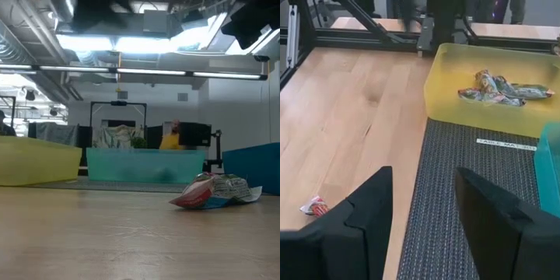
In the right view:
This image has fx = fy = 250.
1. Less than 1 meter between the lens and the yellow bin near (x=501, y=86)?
yes
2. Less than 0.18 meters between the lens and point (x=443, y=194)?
no
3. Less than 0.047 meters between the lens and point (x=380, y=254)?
no
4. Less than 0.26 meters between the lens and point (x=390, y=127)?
no
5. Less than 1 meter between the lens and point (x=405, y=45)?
yes
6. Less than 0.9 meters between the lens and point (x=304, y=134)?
yes
